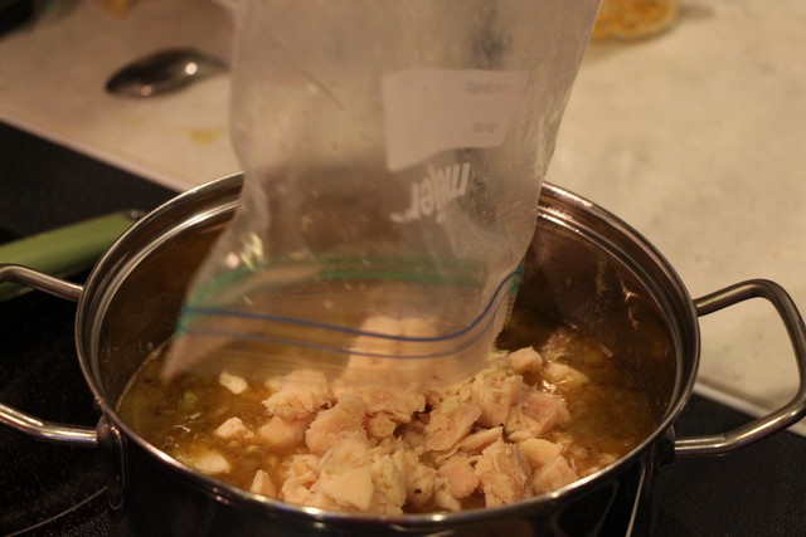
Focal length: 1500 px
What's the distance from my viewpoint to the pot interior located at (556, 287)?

64.1cm.

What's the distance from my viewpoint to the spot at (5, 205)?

74.8cm.

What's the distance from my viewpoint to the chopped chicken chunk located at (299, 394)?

55.6cm.

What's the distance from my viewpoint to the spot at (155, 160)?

79.5cm.

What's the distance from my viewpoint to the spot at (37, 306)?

67.1cm.

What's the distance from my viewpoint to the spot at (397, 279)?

55.3cm.

